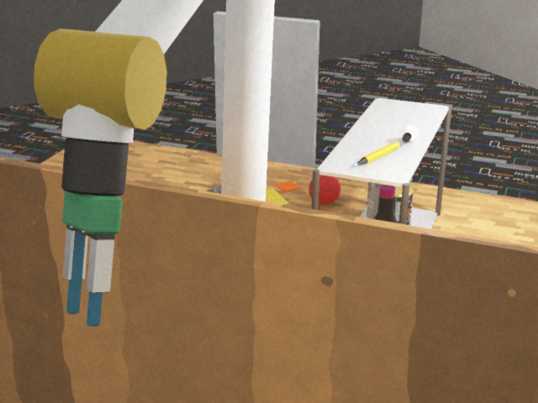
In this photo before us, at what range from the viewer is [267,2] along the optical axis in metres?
1.323

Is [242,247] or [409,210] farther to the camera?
[409,210]

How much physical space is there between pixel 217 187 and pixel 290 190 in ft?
0.869

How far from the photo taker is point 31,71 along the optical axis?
4.760 meters

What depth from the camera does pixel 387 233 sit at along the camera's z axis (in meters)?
1.106

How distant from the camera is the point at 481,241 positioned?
107.0 cm

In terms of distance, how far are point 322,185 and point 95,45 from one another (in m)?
1.160

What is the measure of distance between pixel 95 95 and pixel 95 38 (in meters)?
0.068

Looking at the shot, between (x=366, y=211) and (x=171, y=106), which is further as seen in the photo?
(x=171, y=106)

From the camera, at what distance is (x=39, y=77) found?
2.957 feet

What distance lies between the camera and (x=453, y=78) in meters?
5.344

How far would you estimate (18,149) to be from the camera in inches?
163.99

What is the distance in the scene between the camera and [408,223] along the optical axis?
1861 mm

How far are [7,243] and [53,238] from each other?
0.331 ft

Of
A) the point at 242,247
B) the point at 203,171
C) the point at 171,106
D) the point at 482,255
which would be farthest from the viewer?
the point at 171,106

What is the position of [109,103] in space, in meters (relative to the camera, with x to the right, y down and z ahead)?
(-0.175, -0.107, 0.885)

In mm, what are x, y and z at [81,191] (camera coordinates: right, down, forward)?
(-211, -12, 910)

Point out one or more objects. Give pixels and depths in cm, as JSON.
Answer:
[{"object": "marker", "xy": [378, 154], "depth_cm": 156.8}]
